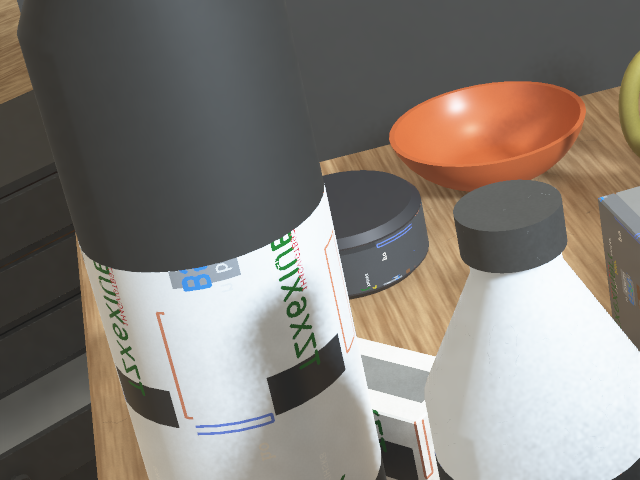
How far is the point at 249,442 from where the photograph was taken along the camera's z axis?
0.541 m

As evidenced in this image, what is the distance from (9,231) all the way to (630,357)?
1760 mm

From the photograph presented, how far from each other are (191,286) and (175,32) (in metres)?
0.087

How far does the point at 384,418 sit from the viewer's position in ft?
2.066

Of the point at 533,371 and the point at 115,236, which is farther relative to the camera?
the point at 115,236

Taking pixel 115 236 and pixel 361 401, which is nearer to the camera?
pixel 115 236

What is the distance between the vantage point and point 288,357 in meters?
0.533

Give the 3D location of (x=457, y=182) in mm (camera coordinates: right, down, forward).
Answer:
(74, -31, 840)

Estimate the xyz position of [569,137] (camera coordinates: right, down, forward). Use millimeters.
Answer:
(133, -55, 837)

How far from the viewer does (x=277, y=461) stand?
546mm

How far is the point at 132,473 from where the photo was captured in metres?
0.689

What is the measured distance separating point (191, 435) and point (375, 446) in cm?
7.8

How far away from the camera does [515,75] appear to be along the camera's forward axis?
1.154m

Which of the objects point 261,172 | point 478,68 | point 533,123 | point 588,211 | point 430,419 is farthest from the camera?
point 478,68

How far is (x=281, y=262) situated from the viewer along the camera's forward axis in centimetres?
51.9

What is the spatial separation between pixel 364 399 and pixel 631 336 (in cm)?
15.6

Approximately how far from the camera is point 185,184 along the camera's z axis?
49.6 centimetres
